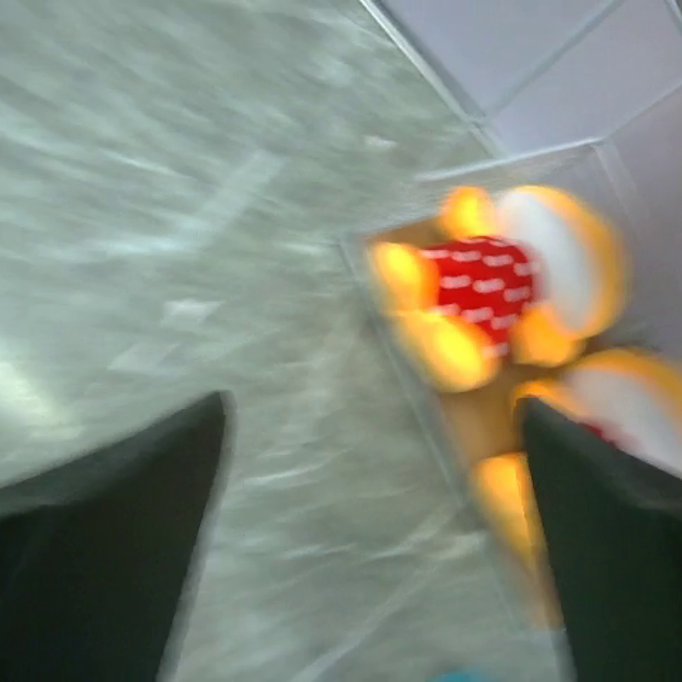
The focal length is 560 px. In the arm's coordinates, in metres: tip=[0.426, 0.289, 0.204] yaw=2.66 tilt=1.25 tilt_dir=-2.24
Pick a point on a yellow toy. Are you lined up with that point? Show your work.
Yellow toy: pixel (526, 280)
Where the gripper would land if lowered vertically: (221, 469)
Offset right in the image ≈ 0.157 m
Offset up in the image ≈ 0.115 m
Image right, in the arm's axes = (cos(yaw), sin(yaw)) = (cos(2.66), sin(2.66)) = (-0.886, 0.463)
Image up, in the arm's axes = (-sin(yaw), cos(yaw)) = (-0.463, -0.886)
Move = offset right * image right + offset up * image up = 0.157 * (-0.886, 0.463) + 0.115 * (-0.463, -0.886) = (-0.192, -0.029) m
New position = tip + move = (0.426, 0.289) + (-0.192, -0.029) = (0.234, 0.260) m
Distance to move = sqrt((-0.192)^2 + (-0.029)^2) = 0.194 m
Lined up (within 0.02 m)? 0.194 >= 0.02, so no
